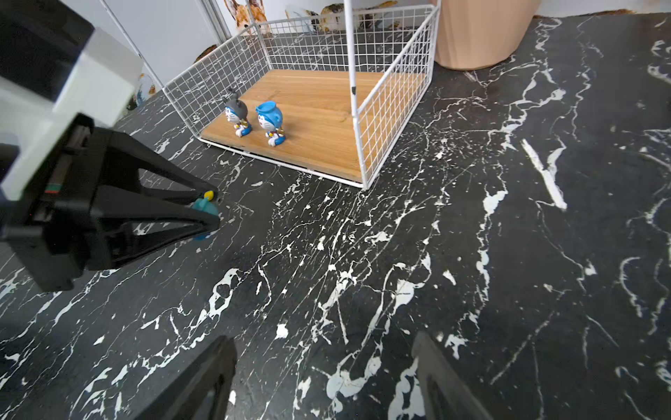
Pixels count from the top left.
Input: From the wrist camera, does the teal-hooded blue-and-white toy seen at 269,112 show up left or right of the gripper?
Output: left
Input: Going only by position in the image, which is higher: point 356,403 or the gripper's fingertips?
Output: the gripper's fingertips
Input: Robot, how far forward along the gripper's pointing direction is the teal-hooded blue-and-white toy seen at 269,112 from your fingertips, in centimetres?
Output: 23 centimetres
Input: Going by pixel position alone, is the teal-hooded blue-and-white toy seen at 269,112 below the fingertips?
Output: no
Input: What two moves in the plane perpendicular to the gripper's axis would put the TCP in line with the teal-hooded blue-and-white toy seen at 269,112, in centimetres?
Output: left: 7 centimetres / up: 6 centimetres
